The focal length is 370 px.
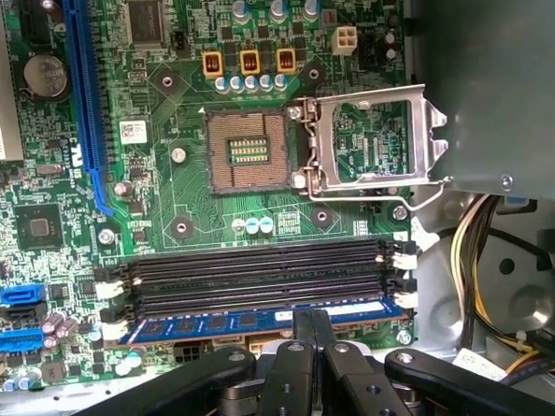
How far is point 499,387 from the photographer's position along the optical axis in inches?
3.56

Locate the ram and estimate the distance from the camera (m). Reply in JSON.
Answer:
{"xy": [218, 325], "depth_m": 0.178}

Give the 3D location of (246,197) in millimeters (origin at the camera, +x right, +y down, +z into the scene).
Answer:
(-17, -5, 197)

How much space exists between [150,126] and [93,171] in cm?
3.6

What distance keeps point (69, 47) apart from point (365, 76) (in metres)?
0.147

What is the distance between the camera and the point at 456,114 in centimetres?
16.5

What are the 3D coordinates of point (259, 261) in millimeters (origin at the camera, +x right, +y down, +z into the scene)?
(-10, 28, 196)

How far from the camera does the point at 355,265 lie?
7.85 inches

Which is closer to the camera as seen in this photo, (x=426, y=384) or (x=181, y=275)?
(x=426, y=384)

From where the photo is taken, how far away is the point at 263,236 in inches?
7.86

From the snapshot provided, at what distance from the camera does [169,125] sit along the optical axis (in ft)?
0.624

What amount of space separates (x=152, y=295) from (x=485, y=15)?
19.7cm

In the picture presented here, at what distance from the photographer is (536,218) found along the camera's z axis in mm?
220

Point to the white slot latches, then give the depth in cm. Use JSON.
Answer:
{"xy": [405, 302], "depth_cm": 19.0}

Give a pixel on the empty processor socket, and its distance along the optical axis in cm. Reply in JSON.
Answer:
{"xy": [249, 152], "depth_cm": 19.4}

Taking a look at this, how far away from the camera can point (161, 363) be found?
0.667ft

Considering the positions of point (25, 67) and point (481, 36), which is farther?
point (25, 67)

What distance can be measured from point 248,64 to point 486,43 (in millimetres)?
106

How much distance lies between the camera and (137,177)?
0.192m

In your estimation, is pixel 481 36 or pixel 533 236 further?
pixel 533 236
